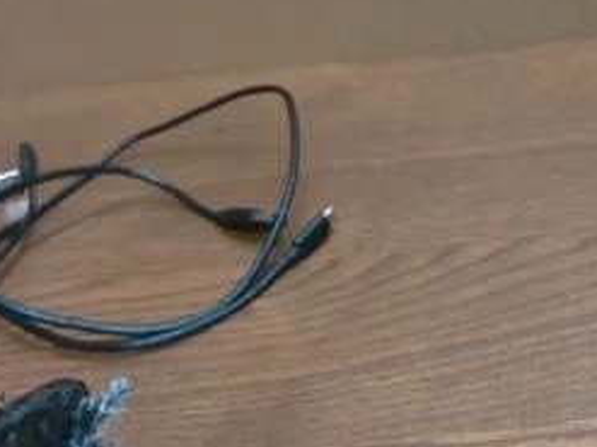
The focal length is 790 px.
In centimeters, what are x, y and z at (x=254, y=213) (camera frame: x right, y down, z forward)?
(-2.1, -0.6, 45.0)

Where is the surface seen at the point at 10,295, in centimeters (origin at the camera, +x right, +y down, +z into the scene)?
(-13.9, 3.5, 44.3)

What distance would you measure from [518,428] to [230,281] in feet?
0.560

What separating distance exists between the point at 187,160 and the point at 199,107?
0.224 ft

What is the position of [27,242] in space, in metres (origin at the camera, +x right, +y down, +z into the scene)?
(-0.144, 0.009, 0.483)

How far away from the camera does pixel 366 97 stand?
1.832 feet

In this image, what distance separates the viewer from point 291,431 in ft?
1.067

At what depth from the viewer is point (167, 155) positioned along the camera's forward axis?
53.8 centimetres

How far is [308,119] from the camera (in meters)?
0.545

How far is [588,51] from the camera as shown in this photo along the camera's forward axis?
1.827 ft

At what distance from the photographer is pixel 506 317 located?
0.348 m

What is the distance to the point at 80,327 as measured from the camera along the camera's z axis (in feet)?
1.312

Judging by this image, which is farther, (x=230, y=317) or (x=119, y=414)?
(x=230, y=317)

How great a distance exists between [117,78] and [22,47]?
0.070m

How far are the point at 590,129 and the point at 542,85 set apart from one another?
7.3cm

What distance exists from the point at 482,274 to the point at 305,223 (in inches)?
4.32

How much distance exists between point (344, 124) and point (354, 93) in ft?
0.151

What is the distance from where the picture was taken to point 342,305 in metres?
0.381

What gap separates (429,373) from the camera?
0.332 m

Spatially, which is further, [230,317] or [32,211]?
[32,211]

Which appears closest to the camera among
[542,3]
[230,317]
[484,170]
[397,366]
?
[397,366]

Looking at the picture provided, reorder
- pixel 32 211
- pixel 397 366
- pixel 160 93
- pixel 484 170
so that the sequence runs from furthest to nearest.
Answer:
pixel 160 93 > pixel 32 211 > pixel 484 170 > pixel 397 366

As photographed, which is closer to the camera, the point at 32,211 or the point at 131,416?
the point at 131,416
